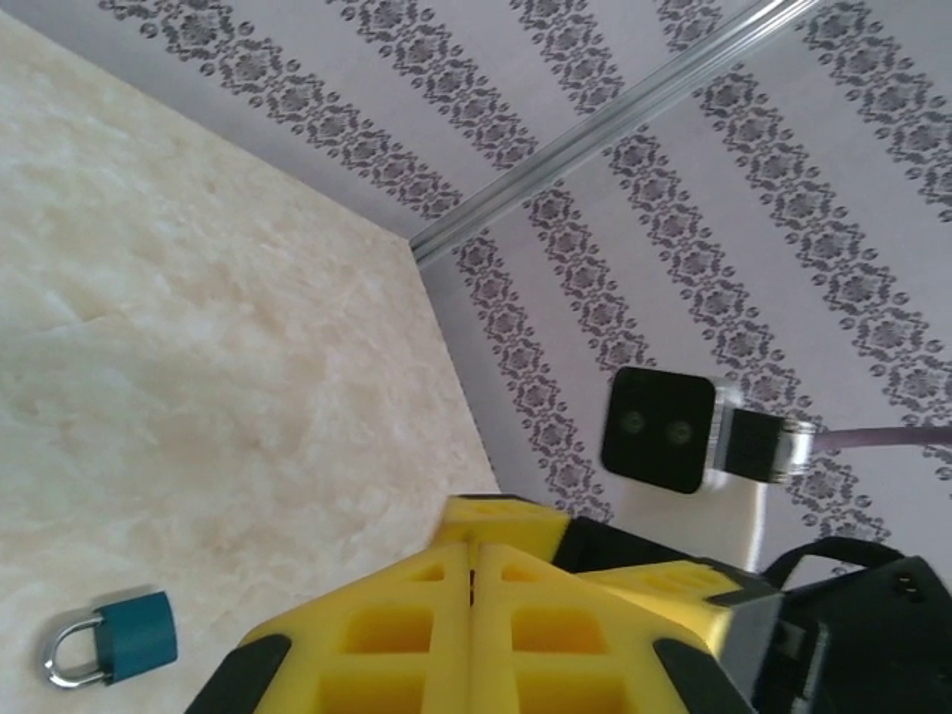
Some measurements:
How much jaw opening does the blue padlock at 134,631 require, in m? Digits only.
0.036
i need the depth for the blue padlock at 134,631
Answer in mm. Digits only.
293
